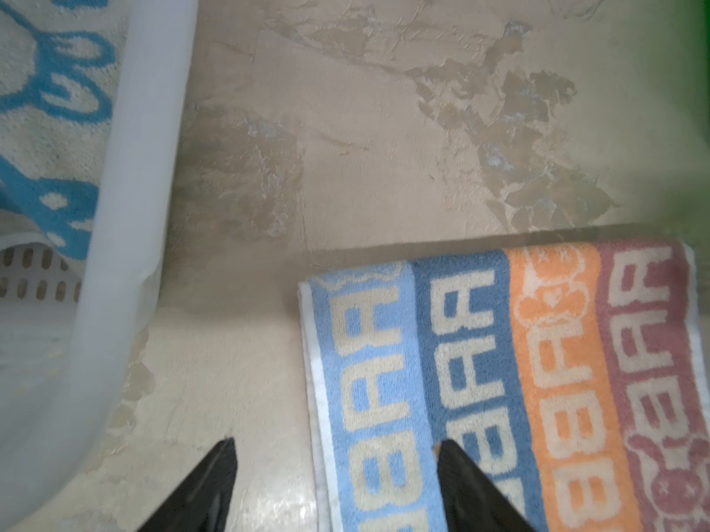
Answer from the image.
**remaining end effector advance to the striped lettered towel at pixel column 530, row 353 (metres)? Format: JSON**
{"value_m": 0.083}

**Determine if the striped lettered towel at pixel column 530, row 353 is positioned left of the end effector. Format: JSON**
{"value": false}

